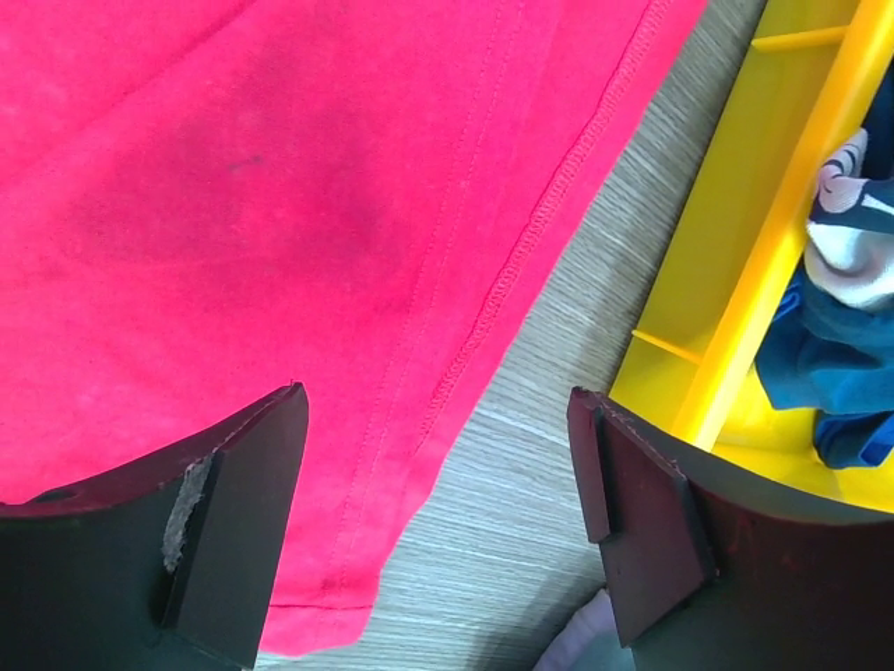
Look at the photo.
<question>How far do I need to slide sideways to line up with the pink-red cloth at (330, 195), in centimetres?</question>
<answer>left by 3.6</answer>
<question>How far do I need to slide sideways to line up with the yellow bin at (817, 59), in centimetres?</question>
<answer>right by 13.4</answer>
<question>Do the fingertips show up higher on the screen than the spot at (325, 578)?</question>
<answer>yes</answer>
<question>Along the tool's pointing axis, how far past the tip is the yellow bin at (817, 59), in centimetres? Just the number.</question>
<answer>11.7</answer>
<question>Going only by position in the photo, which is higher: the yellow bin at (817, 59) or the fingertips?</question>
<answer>the yellow bin at (817, 59)</answer>
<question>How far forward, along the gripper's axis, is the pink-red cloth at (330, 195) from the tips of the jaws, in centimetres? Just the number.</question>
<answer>6.5</answer>
